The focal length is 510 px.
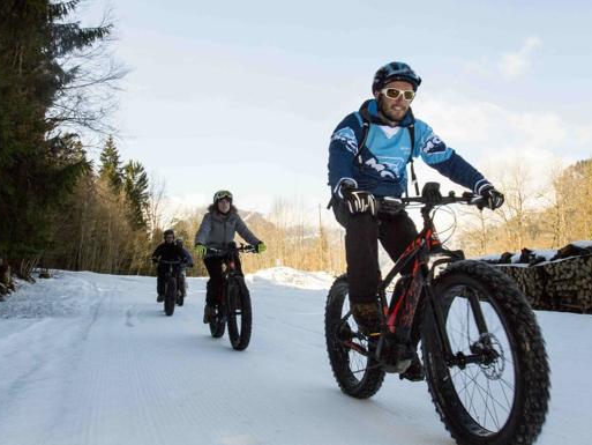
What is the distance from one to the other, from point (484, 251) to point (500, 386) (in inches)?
1942

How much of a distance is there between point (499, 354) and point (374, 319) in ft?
2.89

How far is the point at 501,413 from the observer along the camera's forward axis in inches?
90.7

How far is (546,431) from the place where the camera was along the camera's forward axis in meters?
2.55

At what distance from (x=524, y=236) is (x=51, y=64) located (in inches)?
1653

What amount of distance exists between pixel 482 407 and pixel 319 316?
271 inches

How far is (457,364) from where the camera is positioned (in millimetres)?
2346

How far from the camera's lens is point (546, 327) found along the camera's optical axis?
6925 mm

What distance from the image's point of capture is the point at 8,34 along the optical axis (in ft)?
29.8

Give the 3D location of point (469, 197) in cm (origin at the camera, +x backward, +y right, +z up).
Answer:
(-270, 93, 14)

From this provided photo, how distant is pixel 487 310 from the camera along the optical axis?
2.20 metres

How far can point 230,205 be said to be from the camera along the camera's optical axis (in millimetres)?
7151

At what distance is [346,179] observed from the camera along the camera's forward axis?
2.85 metres

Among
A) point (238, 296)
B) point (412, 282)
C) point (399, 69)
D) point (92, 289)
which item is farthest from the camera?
point (92, 289)

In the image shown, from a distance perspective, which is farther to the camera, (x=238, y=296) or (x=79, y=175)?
(x=79, y=175)

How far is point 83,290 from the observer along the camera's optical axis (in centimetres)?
1894

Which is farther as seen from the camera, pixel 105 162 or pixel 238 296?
pixel 105 162

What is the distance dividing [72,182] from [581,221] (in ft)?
158

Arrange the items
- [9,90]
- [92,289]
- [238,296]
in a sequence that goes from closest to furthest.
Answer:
[238,296] < [9,90] < [92,289]

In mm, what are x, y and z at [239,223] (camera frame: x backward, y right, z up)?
(-7206, -794, -16)

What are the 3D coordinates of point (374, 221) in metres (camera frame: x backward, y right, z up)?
(-2.97, 0.46, 0.01)

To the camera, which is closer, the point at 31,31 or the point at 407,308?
the point at 407,308

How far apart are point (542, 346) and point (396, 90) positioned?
1.81 meters
